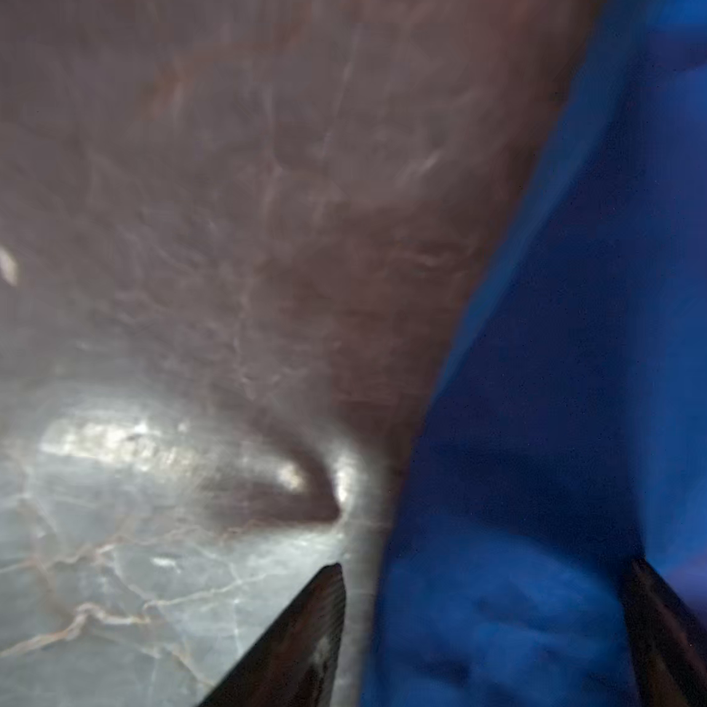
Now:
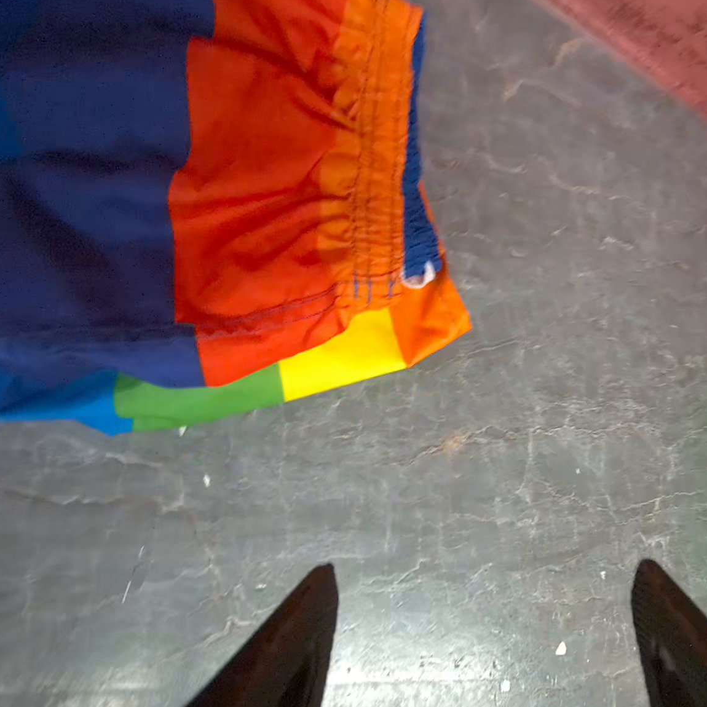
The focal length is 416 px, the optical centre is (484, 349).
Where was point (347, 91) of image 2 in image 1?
out of view
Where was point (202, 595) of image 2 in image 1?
[3, 555]
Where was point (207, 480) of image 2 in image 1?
[6, 264]
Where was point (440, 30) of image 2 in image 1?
out of view
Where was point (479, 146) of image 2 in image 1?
out of view
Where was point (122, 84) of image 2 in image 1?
out of view
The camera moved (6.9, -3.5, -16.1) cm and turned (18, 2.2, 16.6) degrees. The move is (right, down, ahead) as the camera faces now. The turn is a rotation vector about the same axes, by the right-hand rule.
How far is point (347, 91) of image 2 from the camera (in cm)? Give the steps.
In image 1: out of view, so can't triangulate
Depth: about 22.3 cm
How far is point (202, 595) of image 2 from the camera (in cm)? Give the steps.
In image 1: (3, 555)
Lens distortion: small, but non-square pixels can throw off triangulation
Depth: about 22.1 cm
